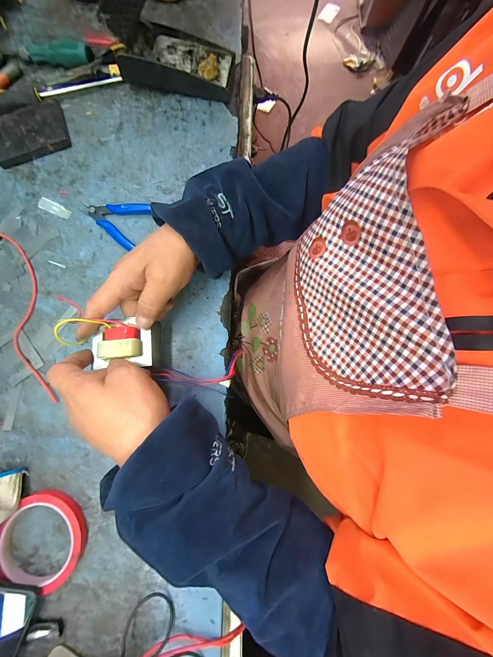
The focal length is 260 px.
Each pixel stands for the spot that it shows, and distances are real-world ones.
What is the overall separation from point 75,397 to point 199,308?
0.175 metres

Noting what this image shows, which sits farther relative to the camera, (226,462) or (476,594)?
(226,462)

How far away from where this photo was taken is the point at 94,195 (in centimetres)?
36.4

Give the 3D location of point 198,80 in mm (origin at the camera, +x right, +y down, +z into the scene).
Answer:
(-70, -357, 367)

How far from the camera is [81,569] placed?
0.941ft

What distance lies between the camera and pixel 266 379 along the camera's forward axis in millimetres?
348

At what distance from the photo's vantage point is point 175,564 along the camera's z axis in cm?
18.7

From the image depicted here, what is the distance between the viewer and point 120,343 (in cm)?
27.0

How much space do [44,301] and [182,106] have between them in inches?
14.15

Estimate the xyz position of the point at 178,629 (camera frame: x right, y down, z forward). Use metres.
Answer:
(-0.074, 0.325, 0.282)

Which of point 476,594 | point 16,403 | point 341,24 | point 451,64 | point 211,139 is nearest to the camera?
point 476,594

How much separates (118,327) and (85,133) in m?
0.331

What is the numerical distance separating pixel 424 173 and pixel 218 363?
260 mm

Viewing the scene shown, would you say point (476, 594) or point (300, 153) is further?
point (300, 153)

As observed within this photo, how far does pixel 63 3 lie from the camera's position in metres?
0.435

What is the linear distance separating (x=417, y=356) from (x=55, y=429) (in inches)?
15.07

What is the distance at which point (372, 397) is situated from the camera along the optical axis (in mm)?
169

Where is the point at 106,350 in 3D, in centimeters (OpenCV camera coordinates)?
(-14.8, 2.2, 26.8)

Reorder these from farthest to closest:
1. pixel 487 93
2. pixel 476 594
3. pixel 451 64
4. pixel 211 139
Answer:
pixel 211 139 > pixel 451 64 > pixel 487 93 > pixel 476 594

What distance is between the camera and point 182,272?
10.36 inches

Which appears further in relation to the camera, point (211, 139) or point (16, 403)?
point (211, 139)

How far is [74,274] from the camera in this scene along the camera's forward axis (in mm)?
344

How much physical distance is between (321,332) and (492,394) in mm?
107
